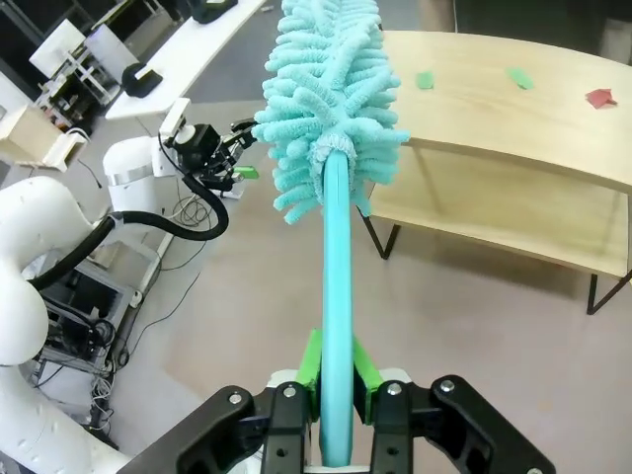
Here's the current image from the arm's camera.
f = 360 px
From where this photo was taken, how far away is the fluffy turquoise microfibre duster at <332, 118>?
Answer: Approximately 142 millimeters
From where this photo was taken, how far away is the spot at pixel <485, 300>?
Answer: Approximately 555 millimeters
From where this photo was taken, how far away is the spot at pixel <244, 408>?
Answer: Approximately 98 millimeters
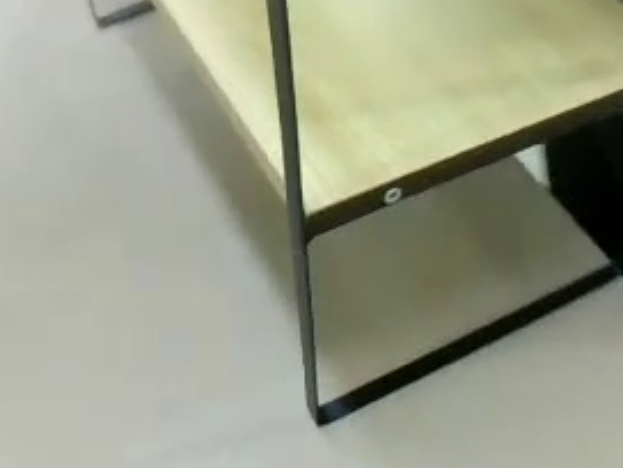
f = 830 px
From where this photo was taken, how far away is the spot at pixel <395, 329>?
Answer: Approximately 458 millimeters
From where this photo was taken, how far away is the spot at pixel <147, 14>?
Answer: Approximately 663 millimeters
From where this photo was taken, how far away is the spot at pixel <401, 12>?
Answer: Approximately 380 millimeters
